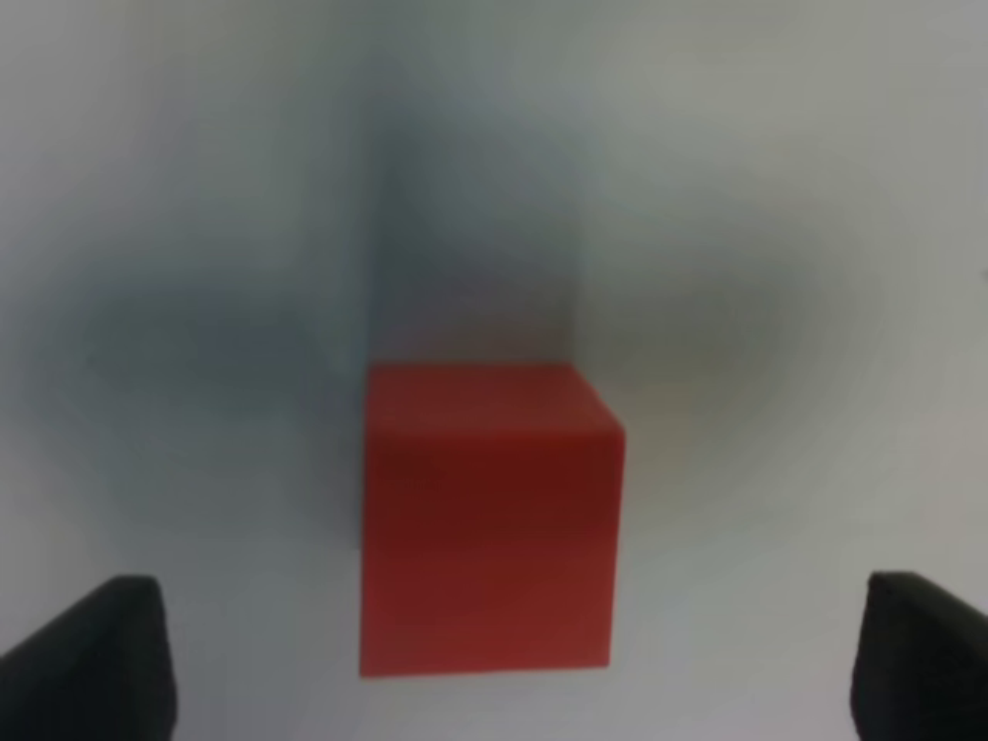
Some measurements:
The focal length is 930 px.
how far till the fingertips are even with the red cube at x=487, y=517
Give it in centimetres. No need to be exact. Approximately 2 centimetres.
